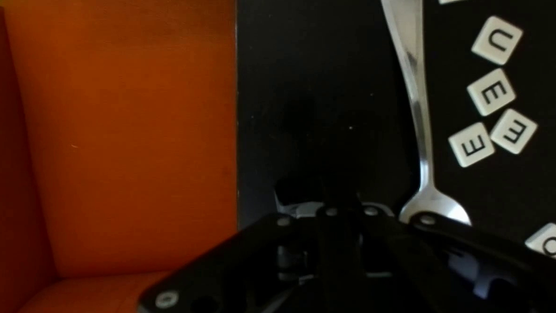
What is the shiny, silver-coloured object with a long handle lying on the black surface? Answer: A metal spoon
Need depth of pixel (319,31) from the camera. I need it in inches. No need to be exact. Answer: 7 inches
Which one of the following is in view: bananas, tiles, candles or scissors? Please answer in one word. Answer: Tiles
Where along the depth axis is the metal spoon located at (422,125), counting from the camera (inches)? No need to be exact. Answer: 7 inches
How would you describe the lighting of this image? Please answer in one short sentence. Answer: The lighting is rather dim, particularly towards the bottom of the image.
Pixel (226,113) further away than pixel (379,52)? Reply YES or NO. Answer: YES
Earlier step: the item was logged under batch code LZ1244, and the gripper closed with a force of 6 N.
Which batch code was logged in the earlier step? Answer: LZ1244
